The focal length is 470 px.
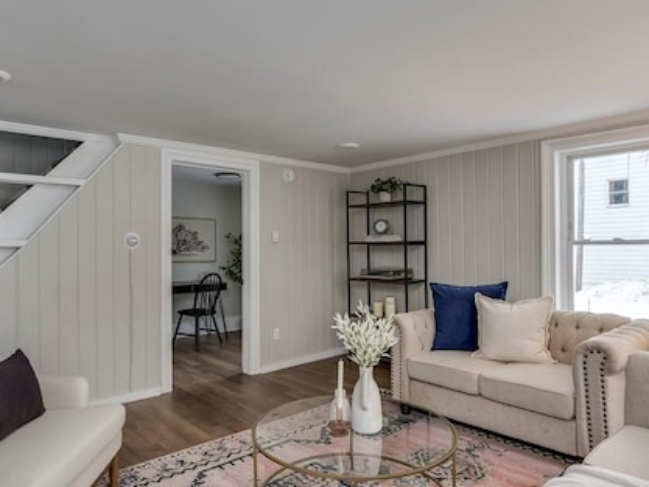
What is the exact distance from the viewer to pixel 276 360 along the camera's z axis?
4.83 meters

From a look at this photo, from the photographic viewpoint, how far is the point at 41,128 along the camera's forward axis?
11.2ft

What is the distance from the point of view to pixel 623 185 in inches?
143

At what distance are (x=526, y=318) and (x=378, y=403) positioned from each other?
1533 millimetres

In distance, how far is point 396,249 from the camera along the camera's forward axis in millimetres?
5094

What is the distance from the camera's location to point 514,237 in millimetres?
4089

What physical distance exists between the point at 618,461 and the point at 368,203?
3.60 metres

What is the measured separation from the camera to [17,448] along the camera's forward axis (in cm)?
186

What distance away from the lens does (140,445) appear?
9.73 ft

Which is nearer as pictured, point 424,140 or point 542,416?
point 542,416

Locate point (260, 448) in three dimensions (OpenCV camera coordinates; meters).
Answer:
(-0.29, 0.91, 2.11)

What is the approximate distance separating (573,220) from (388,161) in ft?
6.22

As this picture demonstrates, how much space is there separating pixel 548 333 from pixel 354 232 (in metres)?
2.51

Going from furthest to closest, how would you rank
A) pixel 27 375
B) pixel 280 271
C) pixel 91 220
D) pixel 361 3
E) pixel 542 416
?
pixel 280 271 → pixel 91 220 → pixel 542 416 → pixel 27 375 → pixel 361 3

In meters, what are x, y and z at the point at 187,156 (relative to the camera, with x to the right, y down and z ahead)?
(-1.22, -0.78, 4.14)

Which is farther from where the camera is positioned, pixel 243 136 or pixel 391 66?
pixel 243 136

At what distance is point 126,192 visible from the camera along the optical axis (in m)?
3.79

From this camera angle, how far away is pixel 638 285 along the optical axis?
3.57 meters

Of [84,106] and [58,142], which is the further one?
[58,142]

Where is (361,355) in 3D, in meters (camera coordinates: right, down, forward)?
(0.17, 0.53, 2.25)

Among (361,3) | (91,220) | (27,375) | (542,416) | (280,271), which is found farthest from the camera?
(280,271)

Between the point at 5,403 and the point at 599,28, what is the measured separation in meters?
3.02

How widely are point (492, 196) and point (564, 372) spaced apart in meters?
1.70
